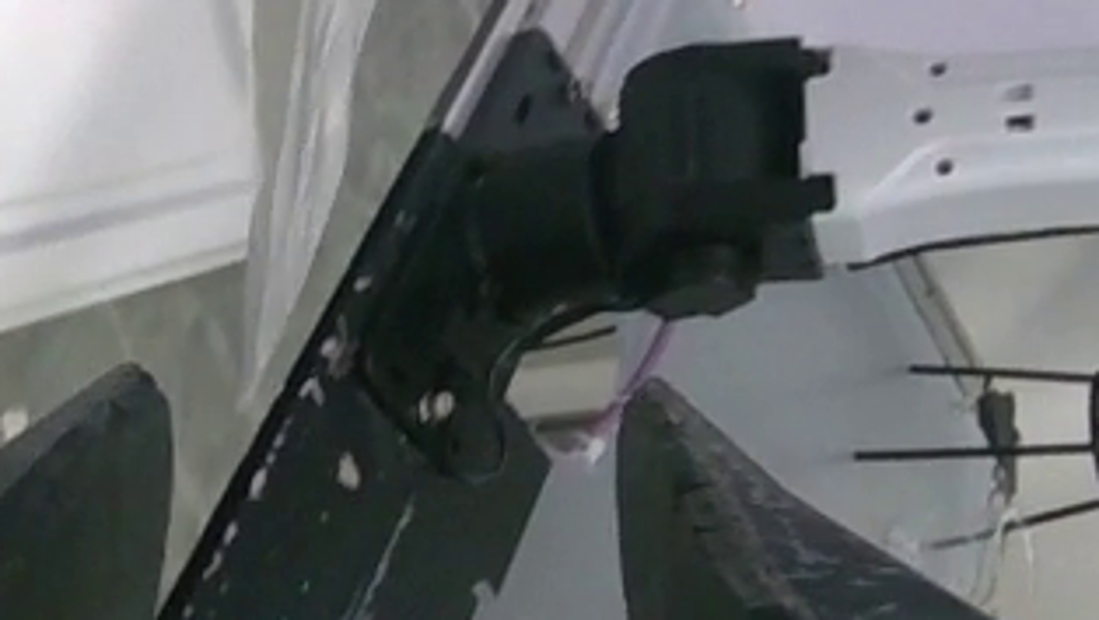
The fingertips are 259 mm off the table.
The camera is 358 mm above the table.
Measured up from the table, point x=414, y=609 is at 0 mm.
